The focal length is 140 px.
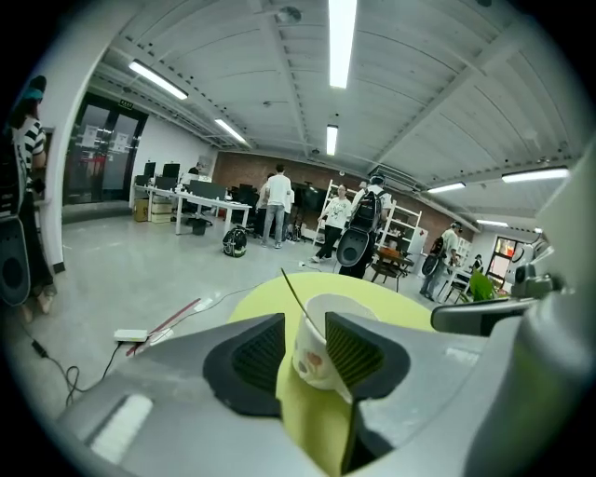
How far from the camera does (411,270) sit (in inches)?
148.62

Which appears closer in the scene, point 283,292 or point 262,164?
point 283,292

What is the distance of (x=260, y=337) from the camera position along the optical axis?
0.248ft

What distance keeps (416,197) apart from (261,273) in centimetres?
494.1

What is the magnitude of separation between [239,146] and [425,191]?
618.0cm

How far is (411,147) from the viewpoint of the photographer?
2123mm

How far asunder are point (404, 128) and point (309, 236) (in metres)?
3.529

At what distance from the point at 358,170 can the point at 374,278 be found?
3435mm

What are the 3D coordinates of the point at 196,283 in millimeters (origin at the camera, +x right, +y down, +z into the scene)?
(-1057, 441, 1214)

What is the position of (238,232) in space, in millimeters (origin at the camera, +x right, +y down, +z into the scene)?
(-946, -125, 2052)

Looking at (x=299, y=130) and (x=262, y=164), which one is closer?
(x=299, y=130)

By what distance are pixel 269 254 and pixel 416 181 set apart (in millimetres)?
4362

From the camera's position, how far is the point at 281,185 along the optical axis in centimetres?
270.8

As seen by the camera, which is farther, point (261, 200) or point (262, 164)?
point (262, 164)

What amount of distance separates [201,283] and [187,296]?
243 mm

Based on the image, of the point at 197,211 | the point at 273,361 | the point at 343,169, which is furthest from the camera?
the point at 343,169

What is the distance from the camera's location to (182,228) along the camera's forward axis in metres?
2.436

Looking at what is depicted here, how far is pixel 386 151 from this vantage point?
8.464ft

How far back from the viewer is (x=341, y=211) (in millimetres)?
2725

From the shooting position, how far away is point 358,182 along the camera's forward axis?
4011 mm

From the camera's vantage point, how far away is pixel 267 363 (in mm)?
83

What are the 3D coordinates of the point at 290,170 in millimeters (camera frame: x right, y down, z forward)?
(-335, -2269, 4223)

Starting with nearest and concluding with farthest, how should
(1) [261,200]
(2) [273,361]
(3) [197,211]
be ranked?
(2) [273,361]
(3) [197,211]
(1) [261,200]
